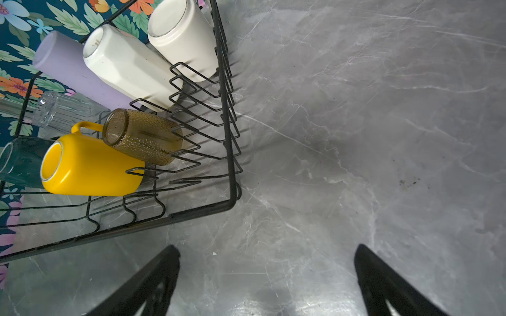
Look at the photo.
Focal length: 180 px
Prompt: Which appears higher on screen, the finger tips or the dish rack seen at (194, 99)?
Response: the dish rack seen at (194, 99)

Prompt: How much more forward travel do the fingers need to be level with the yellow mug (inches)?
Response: 5.4in

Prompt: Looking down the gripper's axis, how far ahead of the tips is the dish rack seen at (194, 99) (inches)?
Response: 9.7in

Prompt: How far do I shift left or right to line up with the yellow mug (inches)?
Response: 9.4in to the left

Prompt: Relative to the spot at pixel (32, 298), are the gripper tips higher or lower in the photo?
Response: higher

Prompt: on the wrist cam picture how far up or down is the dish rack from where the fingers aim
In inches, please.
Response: 1.2in up

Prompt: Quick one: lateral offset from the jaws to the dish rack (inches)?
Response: 4.6in to the left

